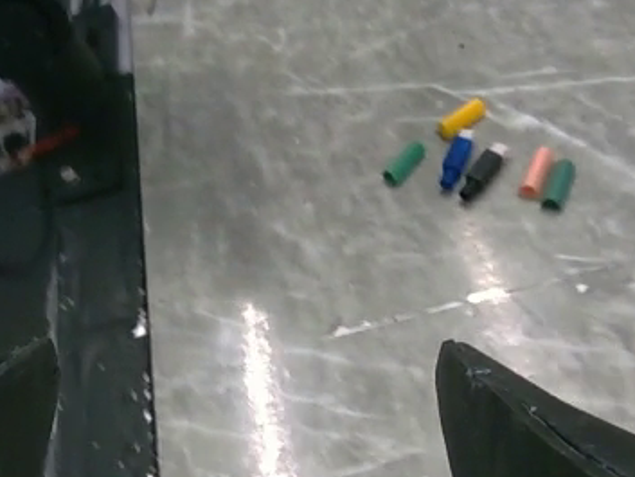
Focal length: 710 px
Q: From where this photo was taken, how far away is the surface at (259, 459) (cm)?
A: Somewhere near 38.6 centimeters.
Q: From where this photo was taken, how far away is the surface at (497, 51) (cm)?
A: Somewhere near 49.7 centimeters.
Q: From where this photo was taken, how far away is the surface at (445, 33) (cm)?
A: Somewhere near 51.5 centimeters.
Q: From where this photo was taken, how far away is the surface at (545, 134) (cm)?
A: Somewhere near 45.5 centimeters.
